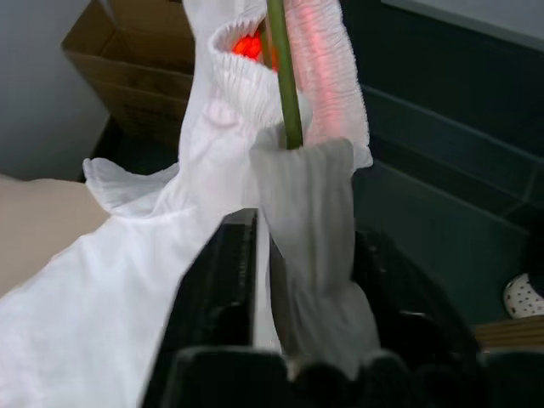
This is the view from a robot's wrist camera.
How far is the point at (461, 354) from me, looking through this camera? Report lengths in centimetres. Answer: 5.8cm
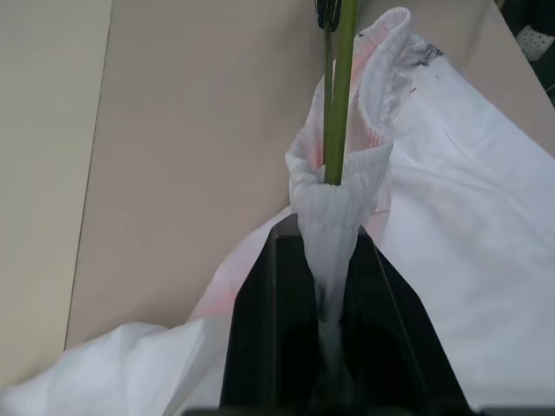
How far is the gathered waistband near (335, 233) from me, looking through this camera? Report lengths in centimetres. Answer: 6.7cm
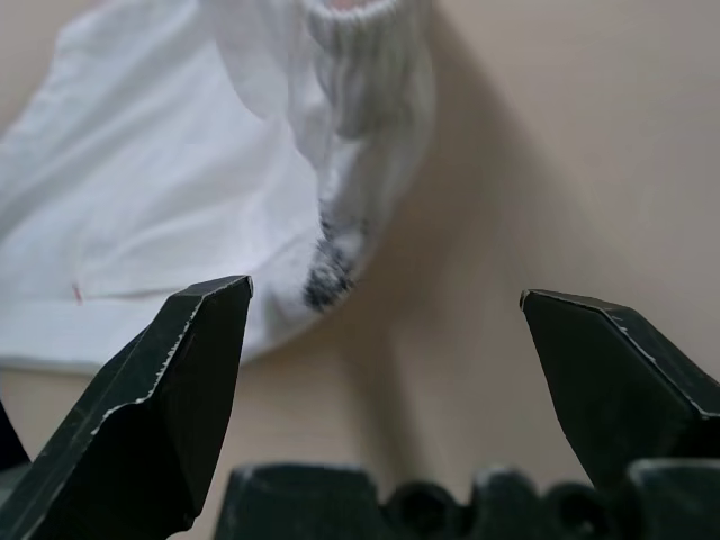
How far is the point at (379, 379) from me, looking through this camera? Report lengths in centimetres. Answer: 13.0cm
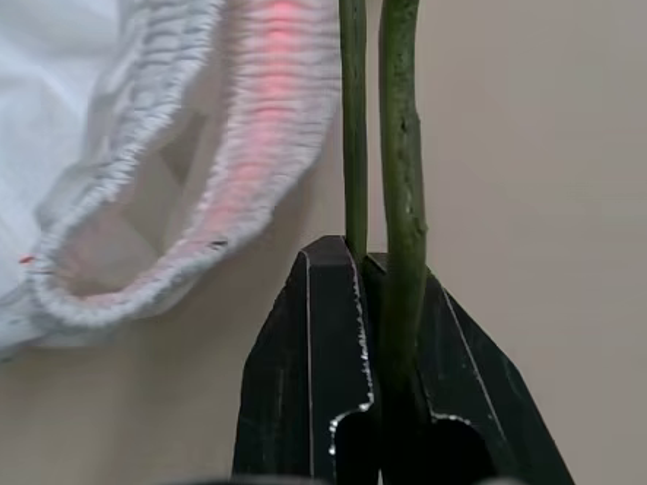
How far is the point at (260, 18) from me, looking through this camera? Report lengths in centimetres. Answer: 12.3cm
